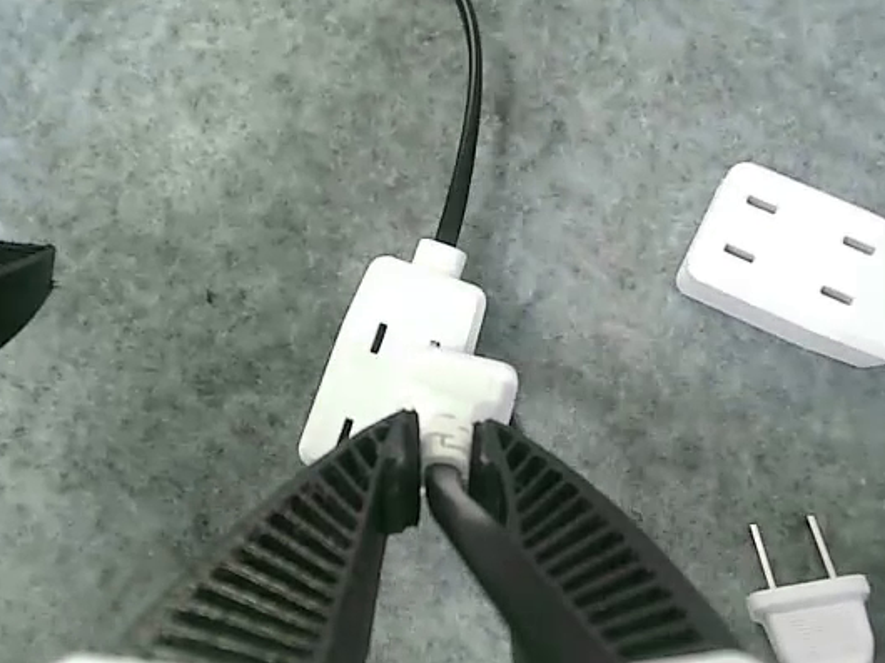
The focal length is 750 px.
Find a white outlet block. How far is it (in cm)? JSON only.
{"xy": [386, 356], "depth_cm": 15.6}
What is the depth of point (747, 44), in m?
0.191
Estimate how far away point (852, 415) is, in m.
0.173
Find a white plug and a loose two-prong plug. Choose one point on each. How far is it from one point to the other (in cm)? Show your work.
White plug: at (463, 391), depth ≈ 14.7 cm
Loose two-prong plug: at (809, 617), depth ≈ 15.3 cm
Difference in the image plane ≈ 8.3 cm
Depth difference = 15.3 − 14.7 = 0.6 cm
Distance = √(difference in the image plane² + depth difference²) = √(8.3² + 0.6²) = 8.3 cm
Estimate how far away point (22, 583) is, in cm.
18.1
